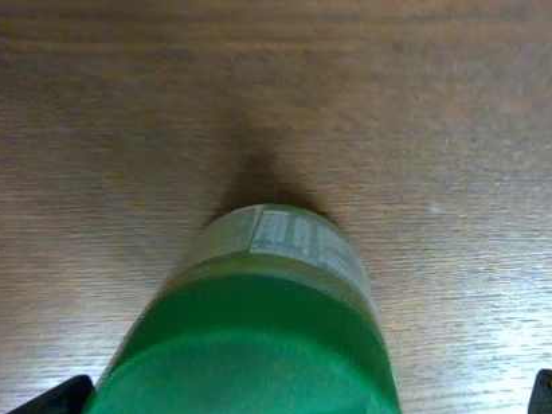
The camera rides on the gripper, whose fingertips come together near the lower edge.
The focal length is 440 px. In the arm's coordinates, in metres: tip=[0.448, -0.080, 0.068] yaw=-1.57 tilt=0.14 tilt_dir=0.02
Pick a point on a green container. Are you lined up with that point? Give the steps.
Green container: at (246, 397)
Spot straight below the gripper: (314, 397)
Gap right in the picture: about -0.012 m
Gap up in the picture: about 0.010 m
Picture right, in the arm's axes = (cos(yaw), sin(yaw)) = (cos(-1.57), sin(-1.57)) = (0.001, -1.000)
Picture up, in the arm's axes = (-sin(yaw), cos(yaw)) = (1.000, 0.001)
Move = gap right * picture right + gap up * picture up = -0.012 * (0.001, -1.000) + 0.010 * (1.000, 0.001) = (0.010, 0.012) m
Goal = tip + move = (0.448, -0.080) + (0.010, 0.012) = (0.458, -0.068) m
Length of the move = sqrt(0.010^2 + 0.012^2) = 0.016 m
Lined up (within 0.02 m)? 0.016 < 0.02, so yes
